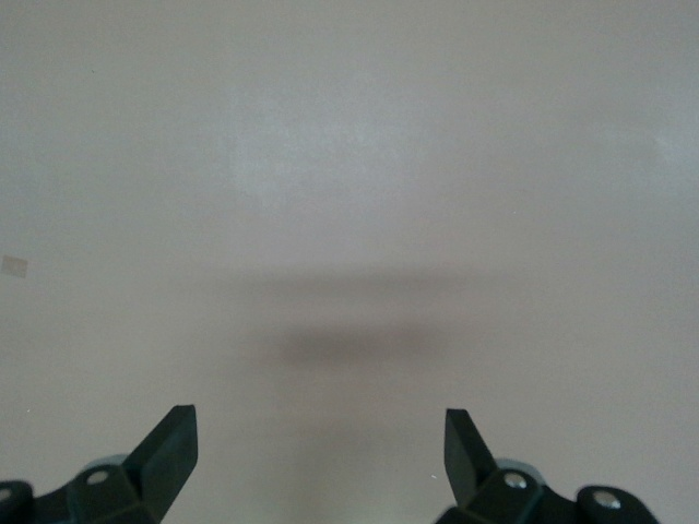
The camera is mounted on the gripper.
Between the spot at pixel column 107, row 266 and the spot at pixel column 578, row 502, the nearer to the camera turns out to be the spot at pixel column 578, row 502.
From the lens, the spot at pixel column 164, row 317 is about 545mm away.
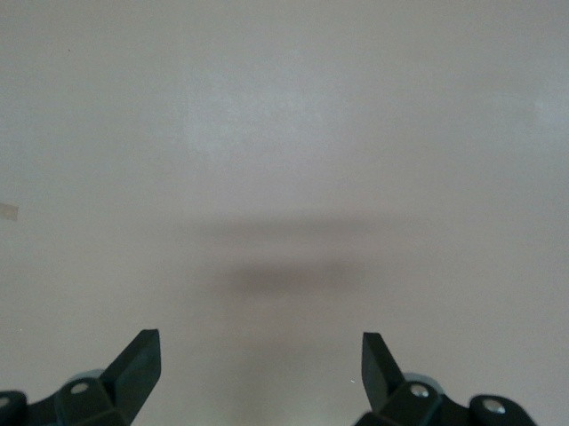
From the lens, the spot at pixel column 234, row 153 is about 527mm away.
